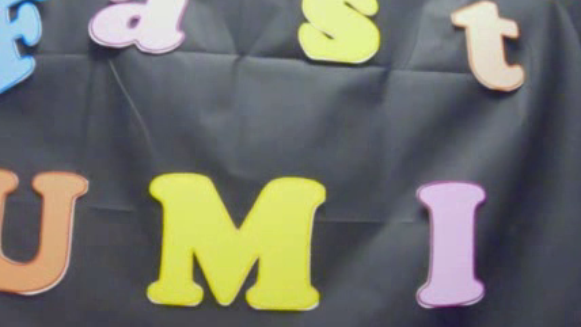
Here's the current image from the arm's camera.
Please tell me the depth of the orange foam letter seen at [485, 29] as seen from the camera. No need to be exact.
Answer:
88 centimetres
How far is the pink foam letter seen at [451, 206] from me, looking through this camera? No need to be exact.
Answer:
84 centimetres
